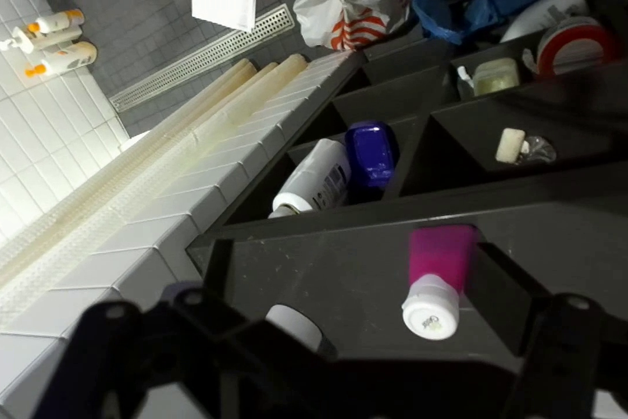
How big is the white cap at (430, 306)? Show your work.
True size ≈ 4.8 cm
Edges: (430, 274), (430, 339)
Size in pixels = 339 - 274 = 65 px
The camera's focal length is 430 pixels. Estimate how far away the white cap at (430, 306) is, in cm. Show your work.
Depth = focal length × true size / size in pixels = 430 × 4.8 / 65 = 31.8 cm
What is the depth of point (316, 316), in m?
0.52
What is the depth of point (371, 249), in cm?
43.0
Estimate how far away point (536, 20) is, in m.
0.78
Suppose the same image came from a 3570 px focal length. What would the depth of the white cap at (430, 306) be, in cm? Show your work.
Depth = focal length × true size / size in pixels = 3570 × 4.8 / 65 = 263.6 cm
